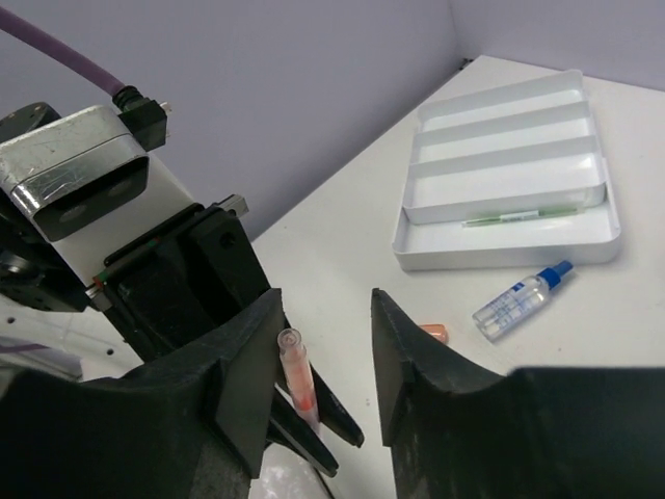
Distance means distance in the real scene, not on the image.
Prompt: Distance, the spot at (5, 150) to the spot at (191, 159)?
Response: 22.5in

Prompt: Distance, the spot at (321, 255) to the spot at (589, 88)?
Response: 20.2in

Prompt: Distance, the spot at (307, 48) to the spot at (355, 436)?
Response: 25.8in

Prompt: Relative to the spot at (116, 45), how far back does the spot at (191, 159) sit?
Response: 5.1in

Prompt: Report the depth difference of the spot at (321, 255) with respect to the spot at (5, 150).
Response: 21.3in

